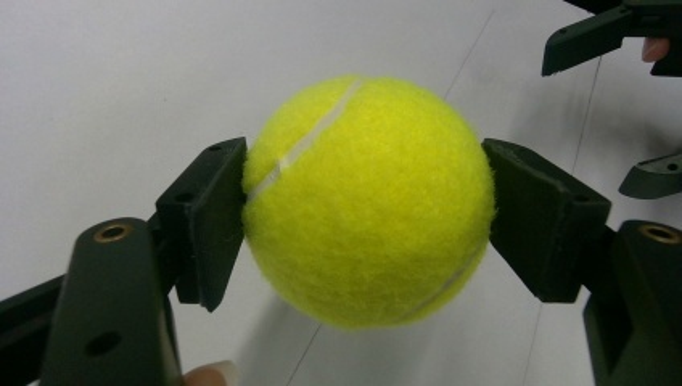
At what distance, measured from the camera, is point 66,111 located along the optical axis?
17.9 centimetres

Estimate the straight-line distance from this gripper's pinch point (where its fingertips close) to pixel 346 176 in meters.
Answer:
0.03

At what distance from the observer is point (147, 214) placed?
0.530ft

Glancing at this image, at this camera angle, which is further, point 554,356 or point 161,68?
point 161,68

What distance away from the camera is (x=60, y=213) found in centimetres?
15.5

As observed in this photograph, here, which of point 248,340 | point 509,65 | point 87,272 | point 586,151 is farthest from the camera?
point 509,65

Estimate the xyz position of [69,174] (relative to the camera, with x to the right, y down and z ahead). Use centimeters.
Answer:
(-12.8, -0.9, 16.4)

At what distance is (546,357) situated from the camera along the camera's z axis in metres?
0.17

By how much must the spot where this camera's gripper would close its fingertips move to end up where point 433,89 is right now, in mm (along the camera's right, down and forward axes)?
(58, -66, 128)

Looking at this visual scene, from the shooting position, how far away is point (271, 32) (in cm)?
23.2

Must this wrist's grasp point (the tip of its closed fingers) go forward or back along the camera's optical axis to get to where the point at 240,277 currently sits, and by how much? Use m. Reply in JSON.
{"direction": "forward", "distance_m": 0.049}

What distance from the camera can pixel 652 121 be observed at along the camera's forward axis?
26.0 cm

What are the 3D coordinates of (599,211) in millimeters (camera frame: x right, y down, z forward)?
(55, 4, 74)

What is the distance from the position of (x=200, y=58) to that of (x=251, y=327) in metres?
0.16

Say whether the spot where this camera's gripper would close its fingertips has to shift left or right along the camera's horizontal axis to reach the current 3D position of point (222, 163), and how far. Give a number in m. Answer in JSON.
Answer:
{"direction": "left", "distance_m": 0.036}

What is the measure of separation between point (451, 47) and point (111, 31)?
0.23m

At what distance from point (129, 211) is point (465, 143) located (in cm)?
15.0

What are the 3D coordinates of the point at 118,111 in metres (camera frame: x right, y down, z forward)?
(-0.118, -0.043, 0.184)

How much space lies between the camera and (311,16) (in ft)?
0.81

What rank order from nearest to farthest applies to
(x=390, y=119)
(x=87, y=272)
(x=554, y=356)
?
(x=87, y=272) → (x=390, y=119) → (x=554, y=356)

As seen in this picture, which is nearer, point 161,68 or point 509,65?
point 161,68

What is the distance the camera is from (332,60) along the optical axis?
23.0cm

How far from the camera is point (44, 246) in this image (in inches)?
5.80

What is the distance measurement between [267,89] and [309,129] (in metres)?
0.14

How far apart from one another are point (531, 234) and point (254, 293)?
11.4 centimetres

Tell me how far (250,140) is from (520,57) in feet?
0.72

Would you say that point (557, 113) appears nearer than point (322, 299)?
No
